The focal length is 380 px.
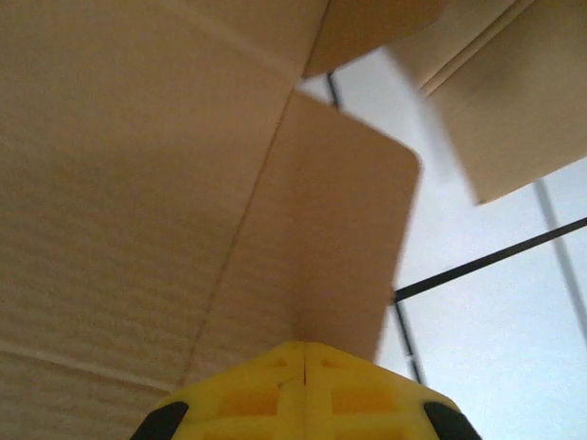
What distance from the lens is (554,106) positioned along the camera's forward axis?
0.366 ft

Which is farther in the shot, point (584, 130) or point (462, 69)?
point (462, 69)

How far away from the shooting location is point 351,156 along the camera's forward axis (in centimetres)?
13.6

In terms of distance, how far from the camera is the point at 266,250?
0.118 meters

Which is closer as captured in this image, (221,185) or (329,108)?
(221,185)

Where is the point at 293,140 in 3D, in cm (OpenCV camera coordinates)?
(0.0, -2.7, 12.9)

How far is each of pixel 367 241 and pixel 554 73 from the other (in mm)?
74

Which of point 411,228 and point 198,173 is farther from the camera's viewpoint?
point 411,228

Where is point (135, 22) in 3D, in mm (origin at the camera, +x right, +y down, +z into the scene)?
(-48, -60, 115)

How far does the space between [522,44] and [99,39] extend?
0.126 metres

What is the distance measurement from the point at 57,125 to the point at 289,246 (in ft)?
0.242

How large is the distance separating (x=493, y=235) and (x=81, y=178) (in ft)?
0.506

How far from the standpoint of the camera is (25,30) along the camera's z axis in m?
0.103

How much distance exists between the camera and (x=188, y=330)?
104mm

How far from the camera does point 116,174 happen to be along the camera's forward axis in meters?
0.105

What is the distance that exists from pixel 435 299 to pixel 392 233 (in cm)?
3.1

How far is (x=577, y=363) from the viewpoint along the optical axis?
165 millimetres

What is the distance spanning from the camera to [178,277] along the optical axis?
0.106m

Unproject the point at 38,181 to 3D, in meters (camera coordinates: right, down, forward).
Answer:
(-0.066, -0.010, 0.097)

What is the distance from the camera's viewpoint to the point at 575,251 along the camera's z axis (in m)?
0.179

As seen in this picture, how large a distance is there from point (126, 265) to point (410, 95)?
12.5 cm
